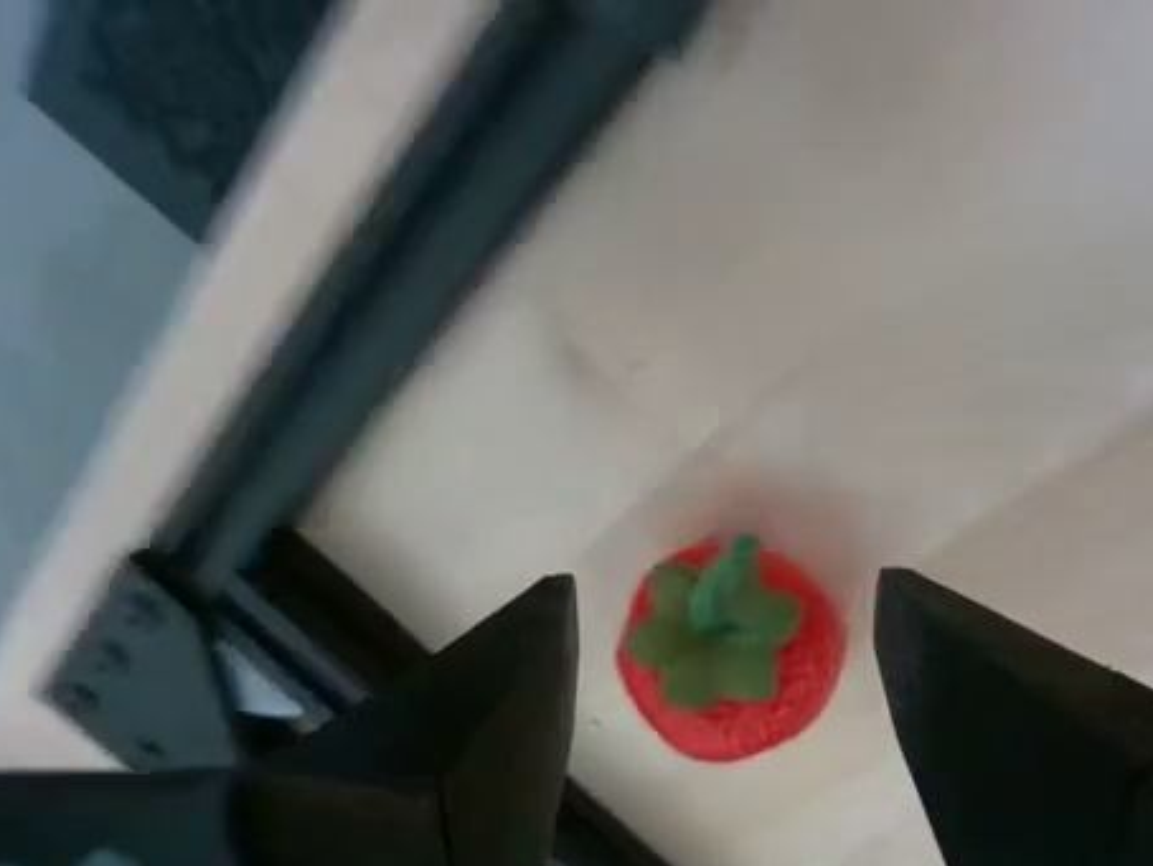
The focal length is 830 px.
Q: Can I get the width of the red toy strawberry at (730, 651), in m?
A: The red toy strawberry at (730, 651): about 0.037 m.
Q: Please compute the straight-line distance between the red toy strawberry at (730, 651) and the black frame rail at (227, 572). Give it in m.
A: Somewhere around 0.110 m.
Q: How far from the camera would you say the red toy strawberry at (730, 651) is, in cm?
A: Somewhere near 13.9 cm.
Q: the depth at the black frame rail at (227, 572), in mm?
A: 175 mm.
